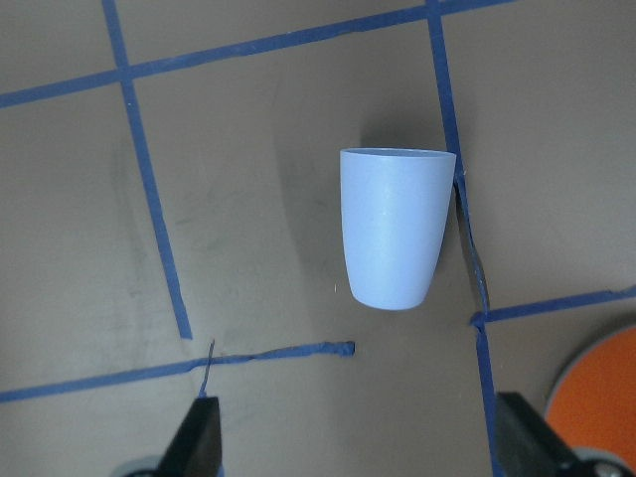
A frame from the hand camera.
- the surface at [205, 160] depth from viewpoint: 0.36 meters
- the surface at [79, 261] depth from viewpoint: 0.38 meters
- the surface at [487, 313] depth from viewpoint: 0.38 meters
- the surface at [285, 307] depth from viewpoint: 0.38 meters
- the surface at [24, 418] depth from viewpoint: 0.40 meters
